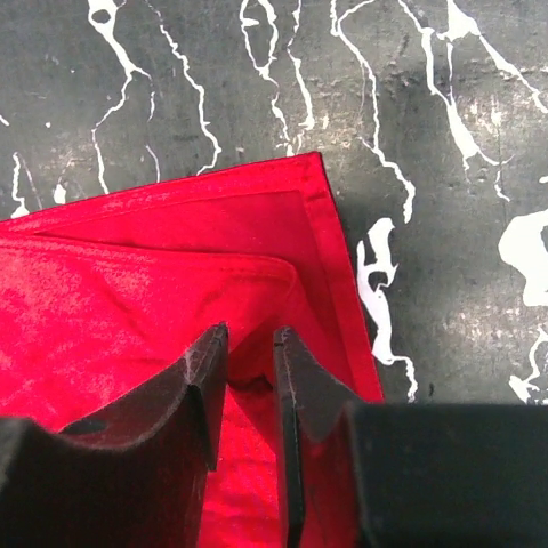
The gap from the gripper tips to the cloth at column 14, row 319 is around 11.8 cm.
